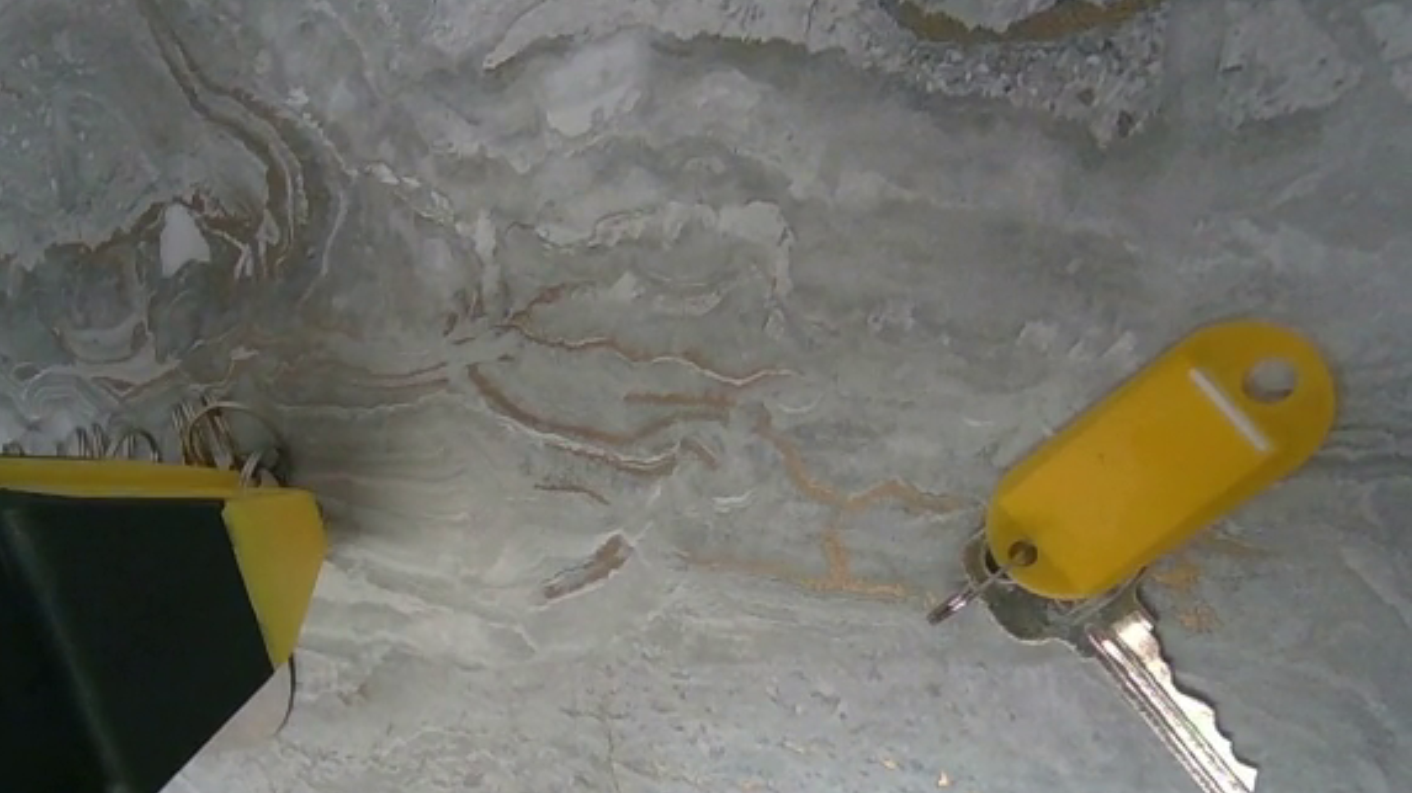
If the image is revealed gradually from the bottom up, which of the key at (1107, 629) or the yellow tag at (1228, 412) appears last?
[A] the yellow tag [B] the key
A

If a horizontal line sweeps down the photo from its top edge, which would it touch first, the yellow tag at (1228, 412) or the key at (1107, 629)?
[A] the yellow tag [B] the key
A

